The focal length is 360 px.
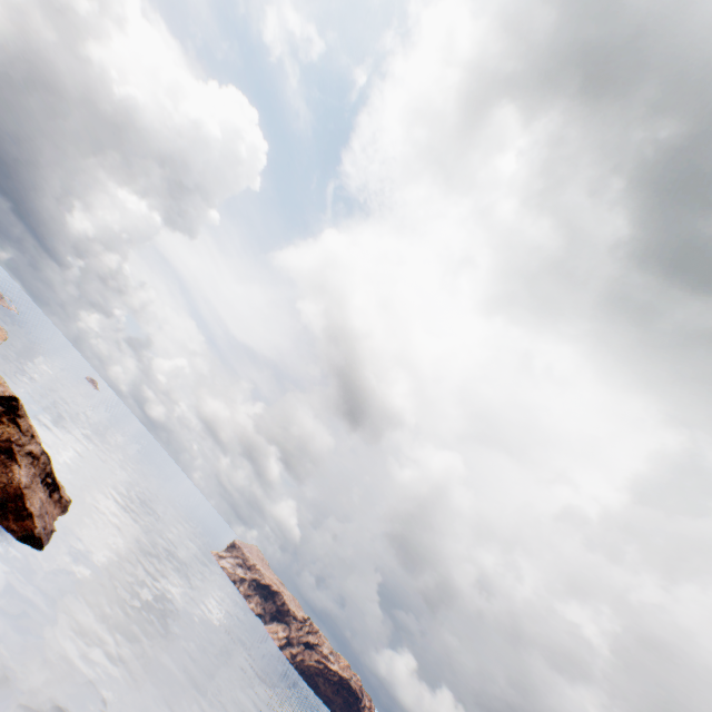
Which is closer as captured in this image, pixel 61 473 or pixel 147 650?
pixel 147 650

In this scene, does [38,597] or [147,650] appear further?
[147,650]

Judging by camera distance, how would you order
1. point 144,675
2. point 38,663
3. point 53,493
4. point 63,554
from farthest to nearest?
point 53,493
point 63,554
point 144,675
point 38,663

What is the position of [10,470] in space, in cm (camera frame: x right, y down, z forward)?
(-4797, 1584, 4944)

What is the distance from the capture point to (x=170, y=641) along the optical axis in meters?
65.0

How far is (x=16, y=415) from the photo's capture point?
5262 centimetres

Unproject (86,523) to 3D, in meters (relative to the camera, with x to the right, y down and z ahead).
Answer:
(-53.62, 33.27, 70.75)

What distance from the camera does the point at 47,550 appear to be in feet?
171

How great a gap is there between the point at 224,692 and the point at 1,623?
51.9 meters

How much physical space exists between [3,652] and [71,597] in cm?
1723

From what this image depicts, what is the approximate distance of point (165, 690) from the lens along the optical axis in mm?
51906

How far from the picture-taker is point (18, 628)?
36938mm

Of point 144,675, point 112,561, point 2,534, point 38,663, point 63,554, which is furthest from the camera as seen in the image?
point 112,561

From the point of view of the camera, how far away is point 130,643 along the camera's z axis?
174 ft

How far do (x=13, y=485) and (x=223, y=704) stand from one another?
5339 cm

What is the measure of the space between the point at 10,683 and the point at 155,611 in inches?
1692

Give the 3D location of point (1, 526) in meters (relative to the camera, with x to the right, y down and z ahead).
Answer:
(-46.53, 22.43, 46.75)

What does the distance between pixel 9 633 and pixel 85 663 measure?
1073cm

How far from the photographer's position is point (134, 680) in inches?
1863

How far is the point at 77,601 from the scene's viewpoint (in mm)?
49219

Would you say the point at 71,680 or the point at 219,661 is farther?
the point at 219,661

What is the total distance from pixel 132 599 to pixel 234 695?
30233 mm

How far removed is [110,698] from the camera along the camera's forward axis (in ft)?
135
